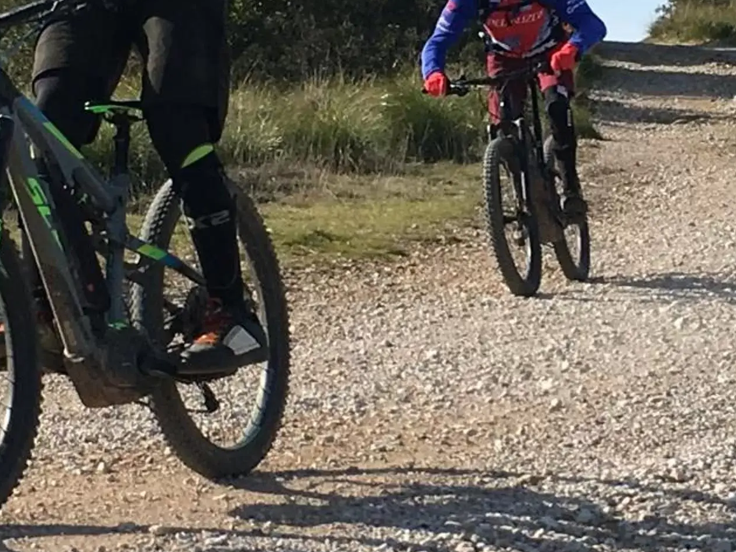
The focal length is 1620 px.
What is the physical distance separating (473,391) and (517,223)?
8.23 ft

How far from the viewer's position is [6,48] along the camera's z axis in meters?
4.29

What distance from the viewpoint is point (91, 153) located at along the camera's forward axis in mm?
6900

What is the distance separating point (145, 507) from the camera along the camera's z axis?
439 centimetres

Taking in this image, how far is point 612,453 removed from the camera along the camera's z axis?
16.3 feet

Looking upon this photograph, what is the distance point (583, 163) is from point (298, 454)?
998cm

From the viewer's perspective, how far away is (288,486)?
4634mm

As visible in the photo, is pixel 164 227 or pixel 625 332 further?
pixel 625 332

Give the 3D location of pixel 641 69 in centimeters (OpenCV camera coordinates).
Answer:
(490, -370, 2871)

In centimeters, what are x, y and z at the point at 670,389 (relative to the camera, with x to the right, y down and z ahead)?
(111, 42, 590)

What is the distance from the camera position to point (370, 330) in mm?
7227

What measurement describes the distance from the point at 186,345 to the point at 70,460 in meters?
0.63

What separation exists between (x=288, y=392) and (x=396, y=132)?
9063 millimetres

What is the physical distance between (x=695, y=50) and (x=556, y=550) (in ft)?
107

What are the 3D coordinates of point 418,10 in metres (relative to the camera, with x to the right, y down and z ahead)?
(0.66, -3.48, 21.24)

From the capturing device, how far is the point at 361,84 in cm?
1665

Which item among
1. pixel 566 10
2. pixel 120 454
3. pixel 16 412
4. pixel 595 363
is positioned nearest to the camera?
pixel 16 412

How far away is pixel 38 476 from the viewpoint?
468cm

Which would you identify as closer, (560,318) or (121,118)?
(121,118)

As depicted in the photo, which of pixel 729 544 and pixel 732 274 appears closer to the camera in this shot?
pixel 729 544

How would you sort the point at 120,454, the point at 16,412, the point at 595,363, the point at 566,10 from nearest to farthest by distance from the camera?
the point at 16,412 → the point at 120,454 → the point at 595,363 → the point at 566,10

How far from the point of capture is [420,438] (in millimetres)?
5211

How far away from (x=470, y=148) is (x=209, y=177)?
10.3 meters
